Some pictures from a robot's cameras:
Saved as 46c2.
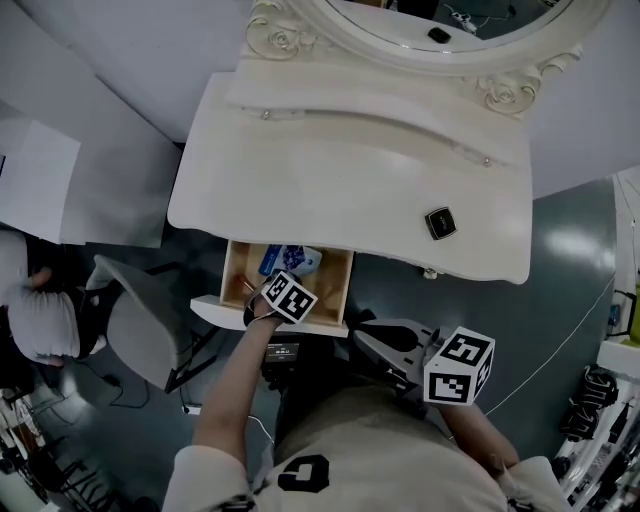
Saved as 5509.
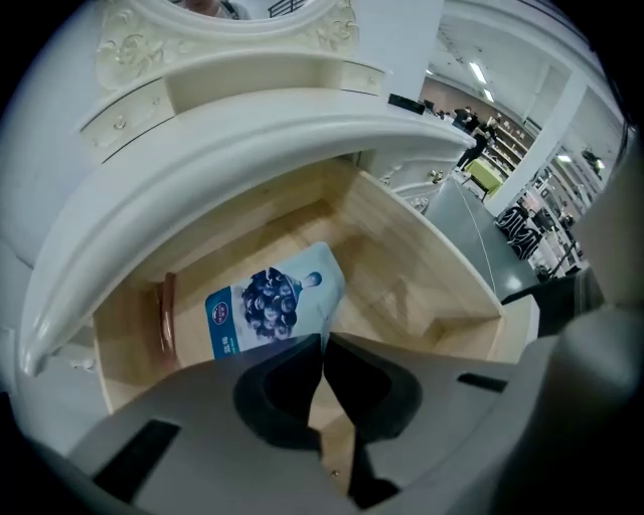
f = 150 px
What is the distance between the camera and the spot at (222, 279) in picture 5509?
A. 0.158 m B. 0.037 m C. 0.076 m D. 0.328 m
A. 0.158 m
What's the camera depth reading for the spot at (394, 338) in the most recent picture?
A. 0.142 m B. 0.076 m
A. 0.142 m
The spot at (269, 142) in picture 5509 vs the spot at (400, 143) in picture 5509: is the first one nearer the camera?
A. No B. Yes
B. Yes
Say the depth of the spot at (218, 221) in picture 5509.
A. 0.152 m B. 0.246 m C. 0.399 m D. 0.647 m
A. 0.152 m
